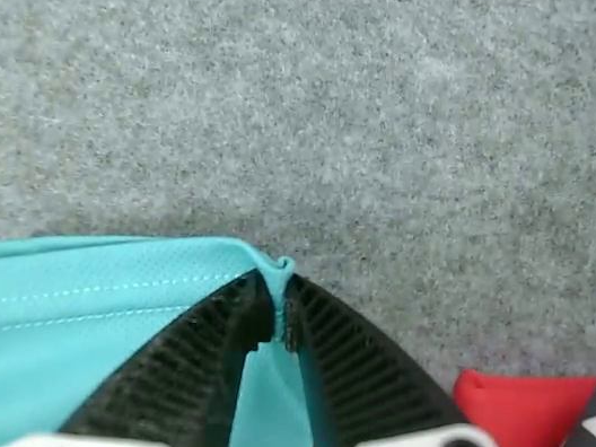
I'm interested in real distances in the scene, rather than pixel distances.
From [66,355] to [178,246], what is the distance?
4.3 cm

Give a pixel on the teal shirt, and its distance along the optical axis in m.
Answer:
[78, 294], 0.145 m

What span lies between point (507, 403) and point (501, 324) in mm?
25

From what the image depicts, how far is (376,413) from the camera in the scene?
0.286 ft

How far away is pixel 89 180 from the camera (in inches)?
6.17

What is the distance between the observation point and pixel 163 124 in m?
0.16

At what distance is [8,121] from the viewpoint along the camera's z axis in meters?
0.16

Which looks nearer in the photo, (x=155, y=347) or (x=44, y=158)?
(x=155, y=347)

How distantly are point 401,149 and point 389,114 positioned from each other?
1.2 centimetres

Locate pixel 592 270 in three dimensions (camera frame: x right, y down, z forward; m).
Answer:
(0.093, 0.015, 0.161)

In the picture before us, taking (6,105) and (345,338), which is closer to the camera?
(345,338)

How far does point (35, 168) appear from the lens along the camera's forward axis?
0.513ft

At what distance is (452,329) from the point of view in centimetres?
15.8

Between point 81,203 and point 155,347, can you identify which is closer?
point 155,347

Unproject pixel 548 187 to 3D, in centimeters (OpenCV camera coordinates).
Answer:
(7.9, -1.1, 16.2)

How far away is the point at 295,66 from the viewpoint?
162 millimetres

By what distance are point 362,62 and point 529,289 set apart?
0.09 metres

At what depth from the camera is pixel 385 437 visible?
8.2 centimetres
